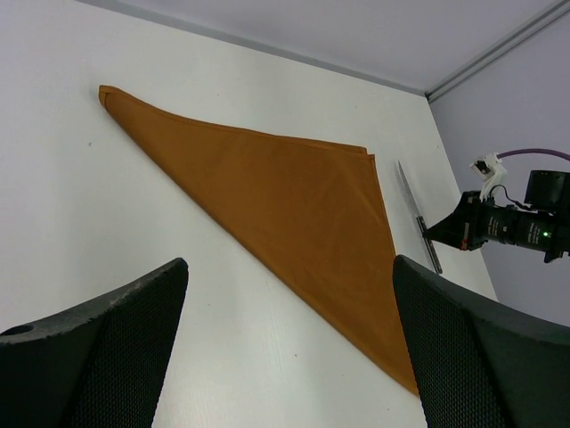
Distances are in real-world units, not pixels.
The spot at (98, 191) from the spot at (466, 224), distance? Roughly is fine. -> Around 22 in.
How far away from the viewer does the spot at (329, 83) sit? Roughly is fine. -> Around 27 in.
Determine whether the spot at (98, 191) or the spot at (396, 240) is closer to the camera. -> The spot at (98, 191).
